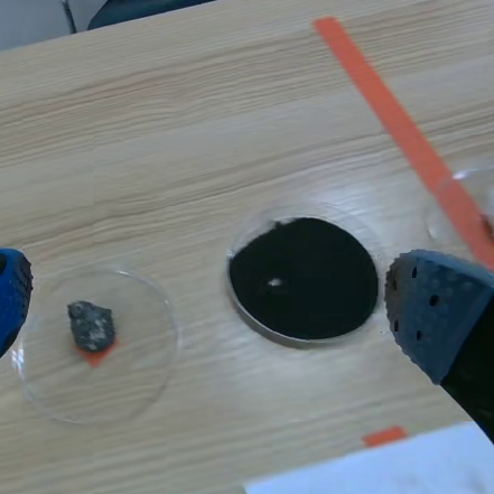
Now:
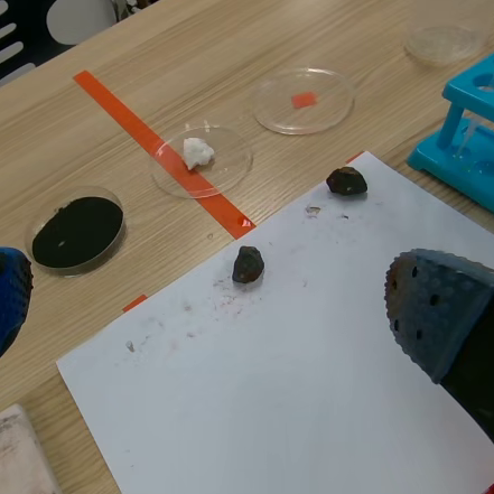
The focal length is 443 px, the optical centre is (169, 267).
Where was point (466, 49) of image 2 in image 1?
out of view
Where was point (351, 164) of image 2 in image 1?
out of view
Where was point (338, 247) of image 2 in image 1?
out of view
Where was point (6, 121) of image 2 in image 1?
[207, 55]
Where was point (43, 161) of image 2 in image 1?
[256, 136]
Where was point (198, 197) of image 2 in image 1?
out of view
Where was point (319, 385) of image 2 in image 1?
out of view
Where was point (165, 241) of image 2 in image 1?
hidden
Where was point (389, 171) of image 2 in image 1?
out of view
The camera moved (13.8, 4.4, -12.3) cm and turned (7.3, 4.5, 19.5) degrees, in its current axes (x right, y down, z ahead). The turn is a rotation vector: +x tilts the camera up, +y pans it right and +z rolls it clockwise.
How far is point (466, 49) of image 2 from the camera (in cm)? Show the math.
Same point in image 1: out of view, so can't triangulate
Estimated depth: about 39.2 cm
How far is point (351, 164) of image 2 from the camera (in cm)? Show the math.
Same point in image 1: out of view, so can't triangulate
Estimated depth: about 35.8 cm
